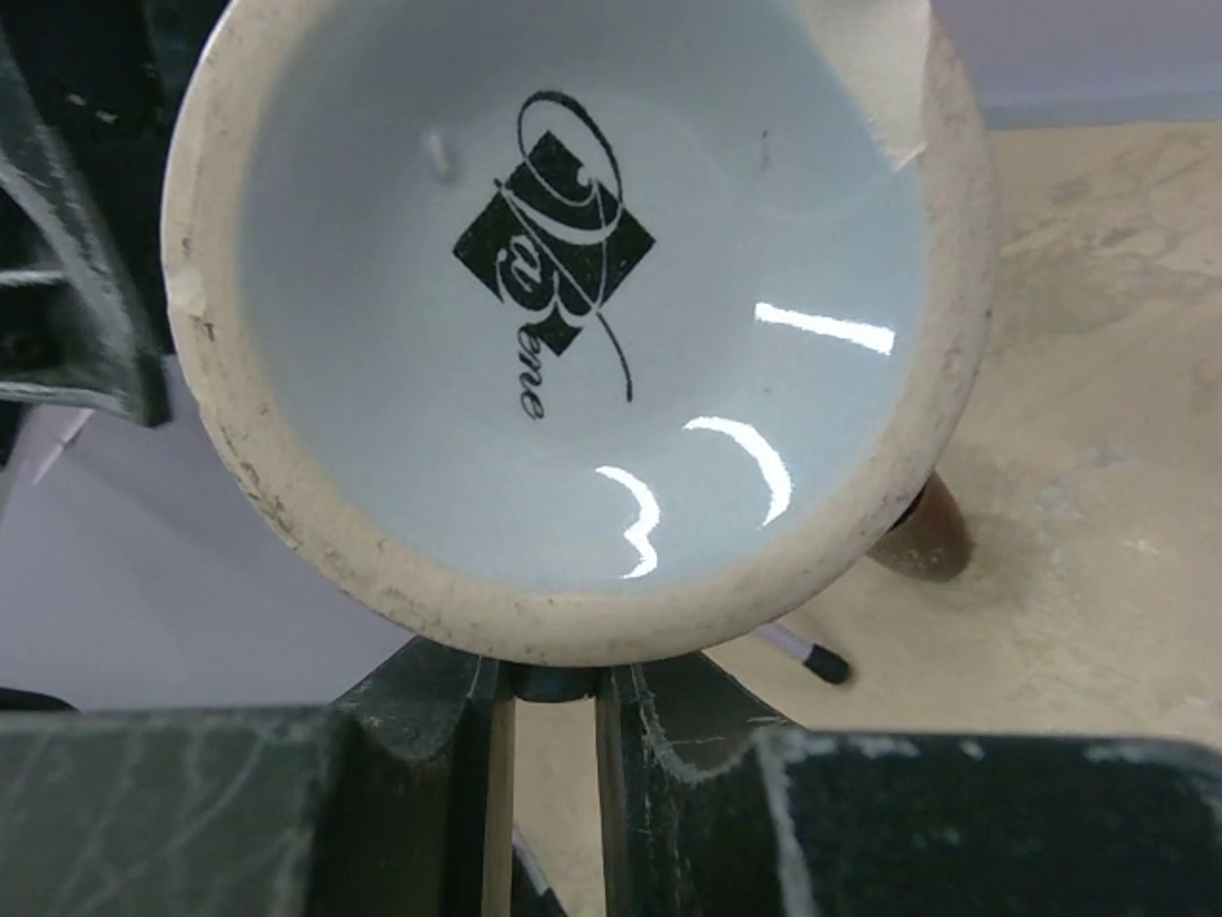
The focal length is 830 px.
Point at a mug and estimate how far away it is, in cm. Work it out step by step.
Pixel: (581, 237)
Endpoints: (174, 333), (984, 333)
Apparent size = 984 − 174 = 810 px
True size ≈ 8.1 cm
Distance from the camera = focal length × true size ÷ apparent size = 830 × 8.1 ÷ 810 = 8.3 cm
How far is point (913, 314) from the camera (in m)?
0.08
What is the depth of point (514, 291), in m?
0.09
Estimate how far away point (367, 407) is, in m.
0.09
